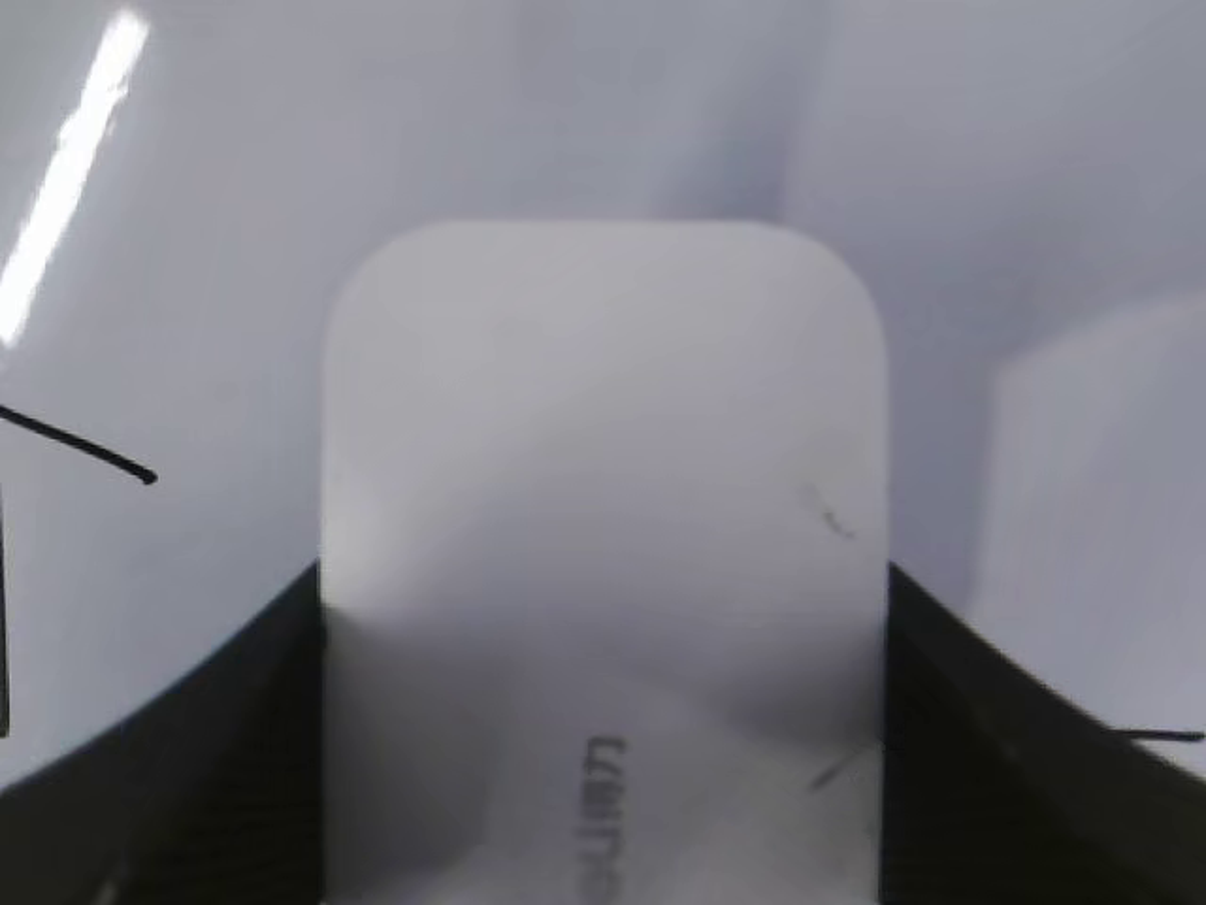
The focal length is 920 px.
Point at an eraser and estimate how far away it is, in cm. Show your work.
Position in the image: (603, 568)
Edges: (321, 563), (886, 563)
Size in the image = 886 − 321 = 565 px
True size ≈ 6.0 cm
Depth = focal length × true size ÷ size in the image = 920 × 6.0 ÷ 565 = 9.8 cm
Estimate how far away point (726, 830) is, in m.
0.097
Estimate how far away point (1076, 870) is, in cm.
6.5
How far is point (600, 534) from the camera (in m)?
0.098
